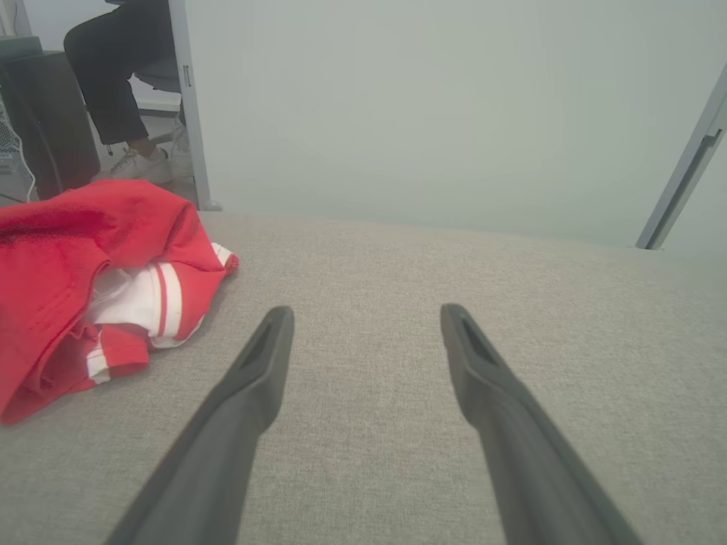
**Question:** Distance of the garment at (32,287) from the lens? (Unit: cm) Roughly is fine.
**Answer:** 22 cm.

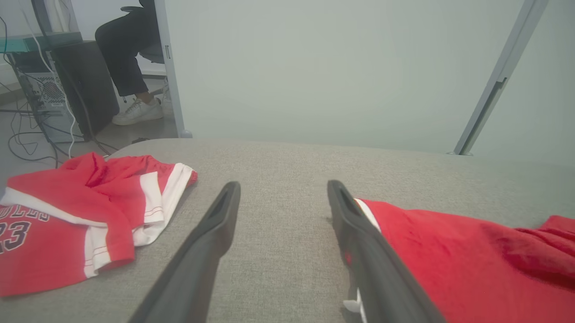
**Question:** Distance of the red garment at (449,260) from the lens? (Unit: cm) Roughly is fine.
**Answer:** 17 cm.

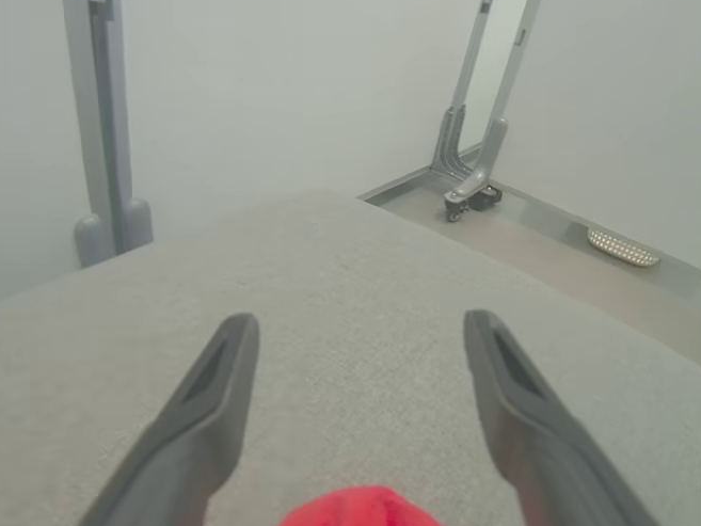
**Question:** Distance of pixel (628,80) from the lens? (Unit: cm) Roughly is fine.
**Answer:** 101 cm.

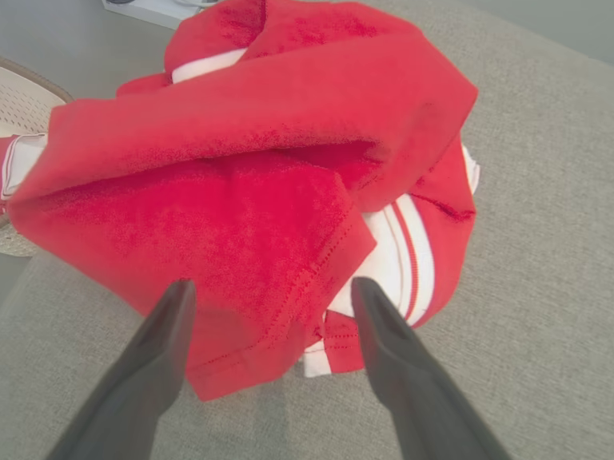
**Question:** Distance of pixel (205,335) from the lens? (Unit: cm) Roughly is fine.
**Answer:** 15 cm.

